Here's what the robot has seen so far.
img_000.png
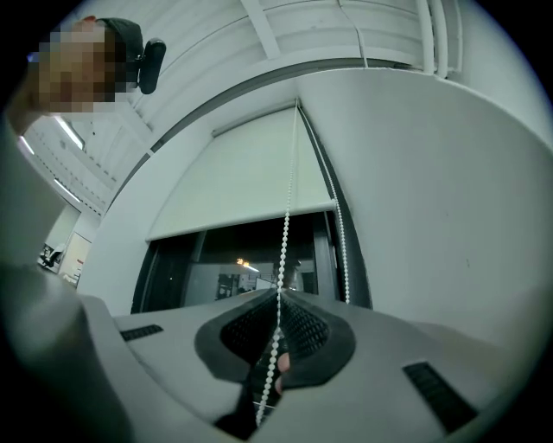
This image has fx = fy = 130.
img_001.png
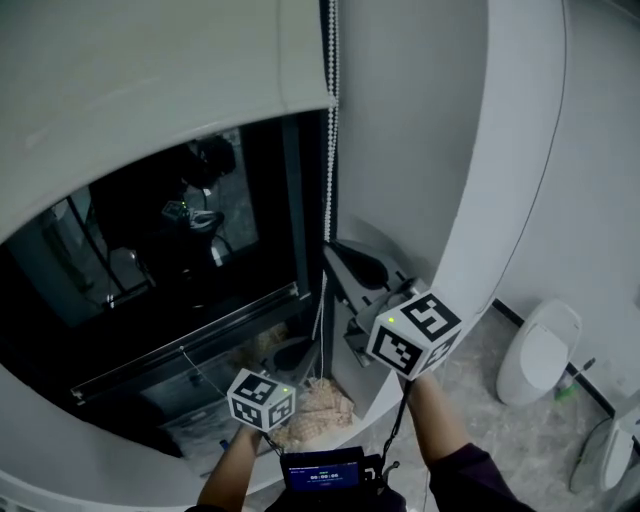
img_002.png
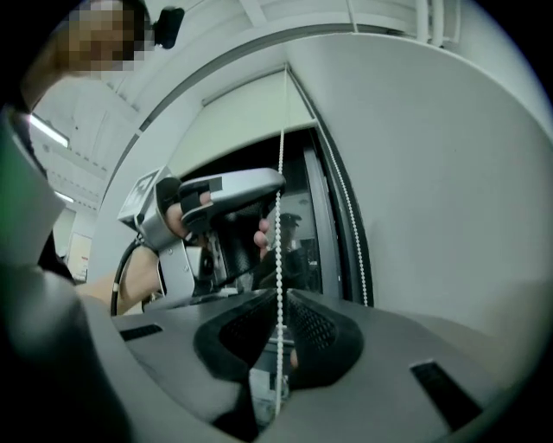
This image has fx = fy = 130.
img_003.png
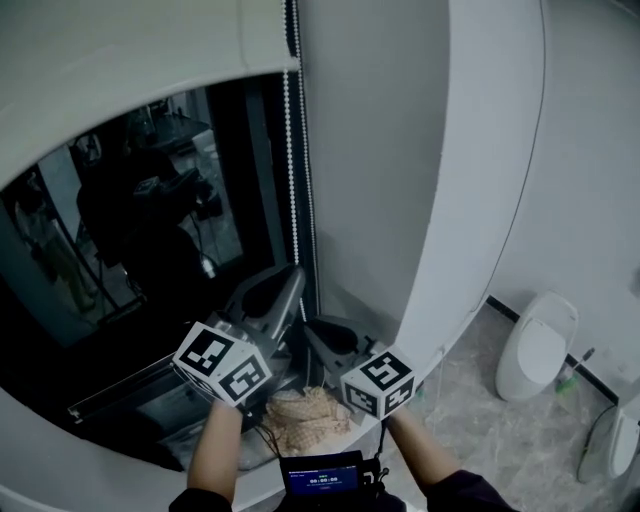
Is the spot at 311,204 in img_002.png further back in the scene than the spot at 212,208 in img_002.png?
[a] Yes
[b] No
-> [a] Yes
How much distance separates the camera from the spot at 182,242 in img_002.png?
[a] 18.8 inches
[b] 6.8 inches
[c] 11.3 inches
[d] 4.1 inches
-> [d] 4.1 inches
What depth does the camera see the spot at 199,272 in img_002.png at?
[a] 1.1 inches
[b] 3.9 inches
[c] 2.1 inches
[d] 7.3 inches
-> [b] 3.9 inches
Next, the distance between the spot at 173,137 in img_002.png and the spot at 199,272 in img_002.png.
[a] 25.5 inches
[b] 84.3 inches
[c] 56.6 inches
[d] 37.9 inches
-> [d] 37.9 inches
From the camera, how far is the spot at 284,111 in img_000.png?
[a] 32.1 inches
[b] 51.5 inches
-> [a] 32.1 inches
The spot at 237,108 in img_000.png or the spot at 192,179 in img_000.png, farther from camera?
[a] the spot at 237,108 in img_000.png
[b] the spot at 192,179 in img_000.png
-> [a] the spot at 237,108 in img_000.png
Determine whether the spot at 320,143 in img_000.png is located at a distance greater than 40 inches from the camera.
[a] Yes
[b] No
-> [b] No
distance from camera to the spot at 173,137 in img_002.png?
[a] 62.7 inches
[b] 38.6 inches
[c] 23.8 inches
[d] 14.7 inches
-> [c] 23.8 inches
